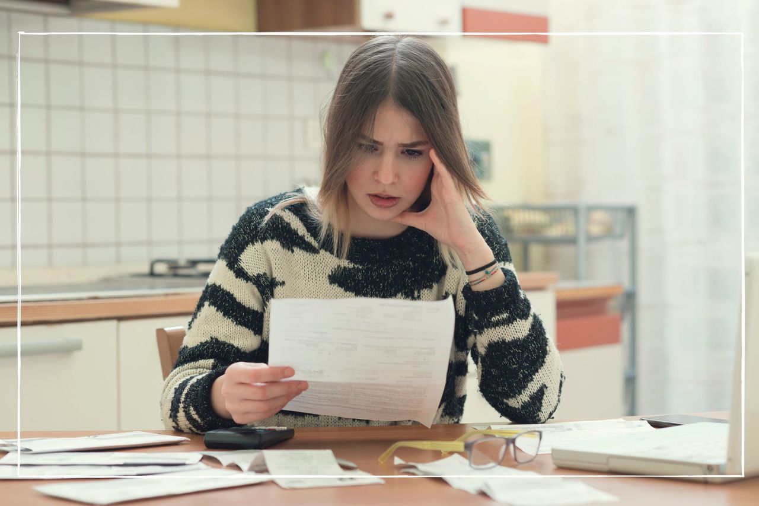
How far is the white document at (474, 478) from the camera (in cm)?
246.9
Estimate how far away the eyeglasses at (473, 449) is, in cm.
253.4
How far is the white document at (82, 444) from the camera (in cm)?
261.6
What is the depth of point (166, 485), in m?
2.434
